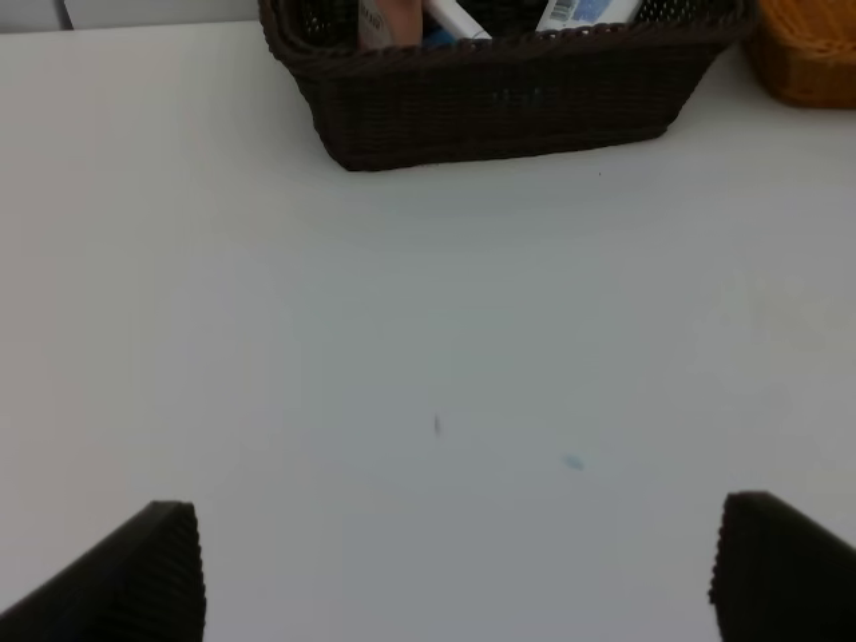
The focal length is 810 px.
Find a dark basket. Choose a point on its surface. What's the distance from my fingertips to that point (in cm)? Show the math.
Where the fingertips would meet: at (457, 523), depth ≈ 12.4 cm
Dark basket: at (508, 109), depth ≈ 47.4 cm
Forward = object depth − fingertip depth = 47.4 − 12.4 = 35.0 cm
Right of the fingertips ≈ 3.9 cm
Down from the fingertips ≈ -15.7 cm
Total distance = √(forward² + right² + down²) = √(35.0² + 3.9² + (-15.7)²) = 38.6 cm
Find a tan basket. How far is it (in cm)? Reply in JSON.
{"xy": [808, 60], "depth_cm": 51.9}
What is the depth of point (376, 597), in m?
0.346
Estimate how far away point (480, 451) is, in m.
0.392
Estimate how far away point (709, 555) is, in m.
0.370
